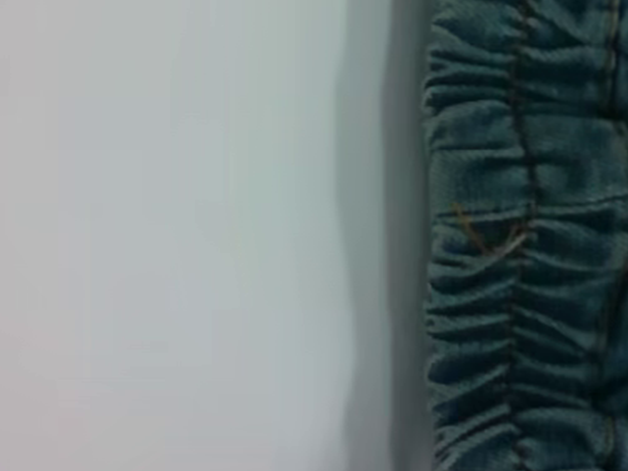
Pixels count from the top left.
Of the spot at [89, 260] and the waist at [528, 210], the one in front from the camera's view is the spot at [89, 260].
The distance from the spot at [558, 180] to the waist at [528, 210] is 9 mm.
The spot at [558, 180] lies at roughly 205 mm from the camera.
The depth of the spot at [29, 82] is 170 mm.
Seen from the camera, the spot at [299, 54] lies at a depth of 194 mm.
Relative to the camera, the spot at [327, 265] sits at a depth of 195 mm.
From the lens, the spot at [282, 300] is about 190 mm away.
The spot at [335, 69] is at a depth of 198 mm.
